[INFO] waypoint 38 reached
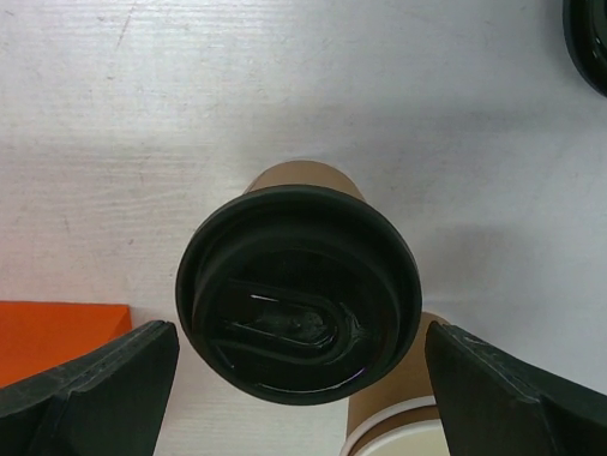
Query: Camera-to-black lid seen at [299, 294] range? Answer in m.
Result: 0.155m
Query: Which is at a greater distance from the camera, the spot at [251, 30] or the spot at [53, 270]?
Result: the spot at [53, 270]
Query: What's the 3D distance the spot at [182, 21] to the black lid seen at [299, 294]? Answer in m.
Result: 0.143m
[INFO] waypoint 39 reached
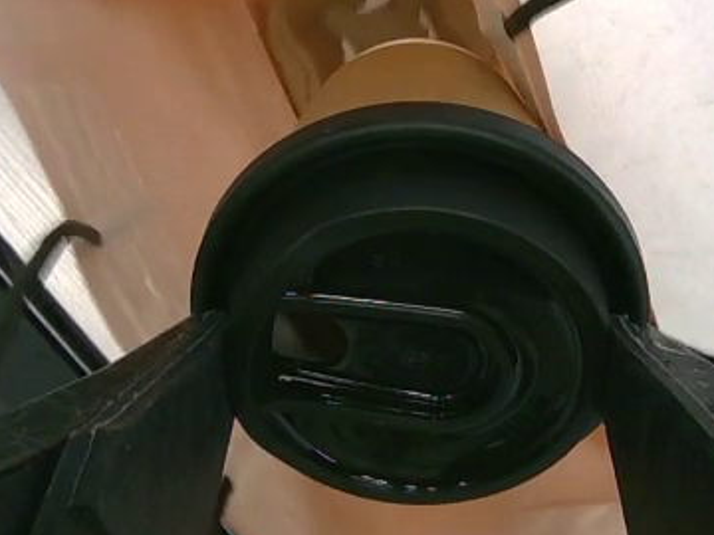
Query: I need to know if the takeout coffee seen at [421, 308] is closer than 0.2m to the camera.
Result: yes
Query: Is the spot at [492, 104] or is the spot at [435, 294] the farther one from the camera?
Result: the spot at [492, 104]
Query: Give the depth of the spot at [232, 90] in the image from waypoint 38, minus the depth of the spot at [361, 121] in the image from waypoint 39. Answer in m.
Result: 0.097m
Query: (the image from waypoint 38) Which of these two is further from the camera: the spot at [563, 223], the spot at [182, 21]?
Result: the spot at [563, 223]
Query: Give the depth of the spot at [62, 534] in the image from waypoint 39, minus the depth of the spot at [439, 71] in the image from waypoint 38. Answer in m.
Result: -0.150m
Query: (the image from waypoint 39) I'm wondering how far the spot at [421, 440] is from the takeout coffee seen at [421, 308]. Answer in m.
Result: 0.032m
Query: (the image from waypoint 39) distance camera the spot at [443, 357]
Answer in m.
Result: 0.143m
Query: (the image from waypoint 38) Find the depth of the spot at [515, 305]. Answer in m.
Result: 0.276m
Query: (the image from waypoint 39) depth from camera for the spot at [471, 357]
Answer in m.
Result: 0.143m
